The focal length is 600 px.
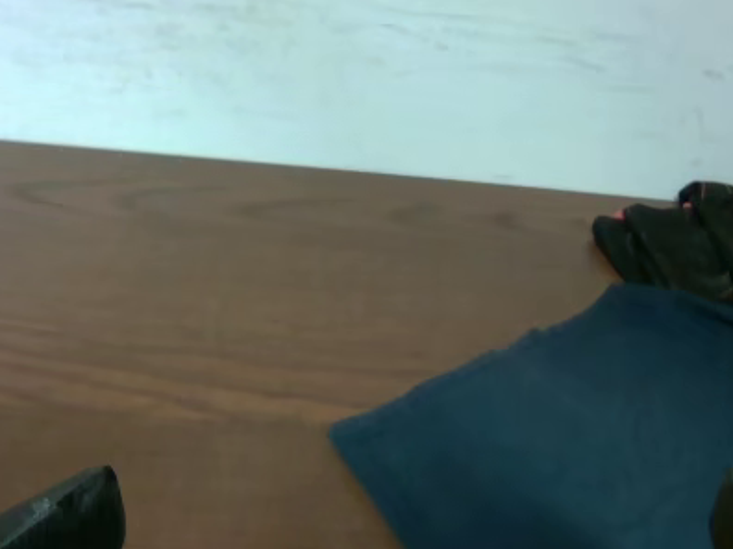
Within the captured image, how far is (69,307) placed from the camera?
1.312 feet

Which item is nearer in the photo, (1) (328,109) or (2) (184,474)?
(2) (184,474)

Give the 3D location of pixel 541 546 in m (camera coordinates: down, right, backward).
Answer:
(0.123, 0.079, -0.262)

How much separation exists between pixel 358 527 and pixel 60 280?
0.915ft

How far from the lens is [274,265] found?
1.485 feet

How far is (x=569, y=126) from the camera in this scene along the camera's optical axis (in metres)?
0.562

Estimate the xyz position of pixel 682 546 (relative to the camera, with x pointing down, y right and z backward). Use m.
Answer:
(0.126, 0.146, -0.262)

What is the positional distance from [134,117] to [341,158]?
20.2cm

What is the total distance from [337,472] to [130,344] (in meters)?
0.157

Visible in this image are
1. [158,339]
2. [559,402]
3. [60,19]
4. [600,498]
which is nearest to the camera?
[600,498]

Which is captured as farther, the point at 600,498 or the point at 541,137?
the point at 541,137

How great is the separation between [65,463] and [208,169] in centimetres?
34.9

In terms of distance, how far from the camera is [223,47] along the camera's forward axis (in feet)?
1.829

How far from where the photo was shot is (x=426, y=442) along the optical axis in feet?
1.021

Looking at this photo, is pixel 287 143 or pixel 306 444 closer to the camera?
pixel 306 444

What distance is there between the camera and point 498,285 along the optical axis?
0.447 m

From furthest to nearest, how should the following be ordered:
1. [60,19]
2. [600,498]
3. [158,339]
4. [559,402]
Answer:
[60,19], [158,339], [559,402], [600,498]

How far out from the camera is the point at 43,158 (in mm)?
591

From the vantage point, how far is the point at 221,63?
56.5 centimetres

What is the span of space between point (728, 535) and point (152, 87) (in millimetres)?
599

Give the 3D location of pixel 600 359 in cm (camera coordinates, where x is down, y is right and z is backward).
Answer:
(5.2, 14.4, -35.7)

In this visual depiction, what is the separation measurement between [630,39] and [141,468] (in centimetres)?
50.8

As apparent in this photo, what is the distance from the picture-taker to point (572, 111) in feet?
1.820
